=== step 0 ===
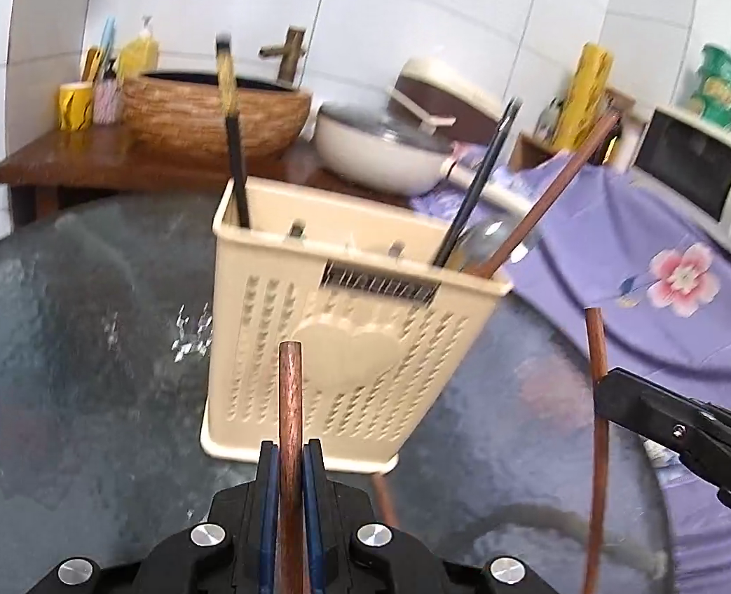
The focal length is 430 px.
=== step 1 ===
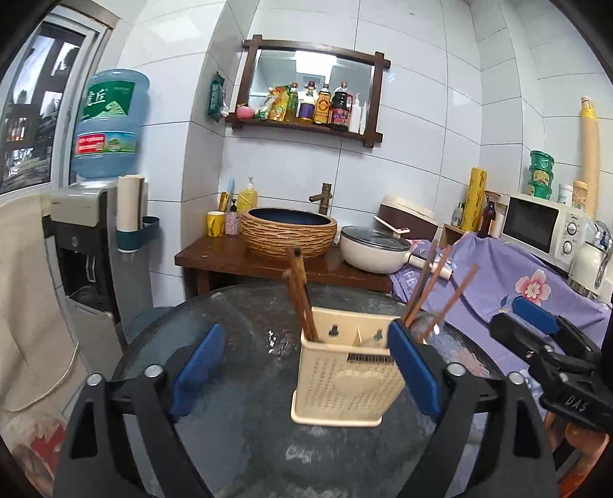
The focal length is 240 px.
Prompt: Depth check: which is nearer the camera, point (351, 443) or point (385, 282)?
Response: point (351, 443)

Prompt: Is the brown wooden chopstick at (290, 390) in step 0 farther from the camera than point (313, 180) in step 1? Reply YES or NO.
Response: NO

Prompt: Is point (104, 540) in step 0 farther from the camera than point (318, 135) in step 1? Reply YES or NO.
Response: NO

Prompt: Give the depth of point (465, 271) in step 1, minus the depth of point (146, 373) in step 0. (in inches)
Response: 21.0 in

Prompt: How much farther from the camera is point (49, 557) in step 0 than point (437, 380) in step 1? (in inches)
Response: 3.2 in

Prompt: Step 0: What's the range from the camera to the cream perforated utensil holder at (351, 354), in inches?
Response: 8.3 in

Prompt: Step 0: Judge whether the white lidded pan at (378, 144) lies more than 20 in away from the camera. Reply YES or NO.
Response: YES

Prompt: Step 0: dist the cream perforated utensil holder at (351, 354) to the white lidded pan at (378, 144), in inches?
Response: 23.8 in

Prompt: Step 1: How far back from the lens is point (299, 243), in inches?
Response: 31.5 in

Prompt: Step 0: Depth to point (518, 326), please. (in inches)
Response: 21.2 in

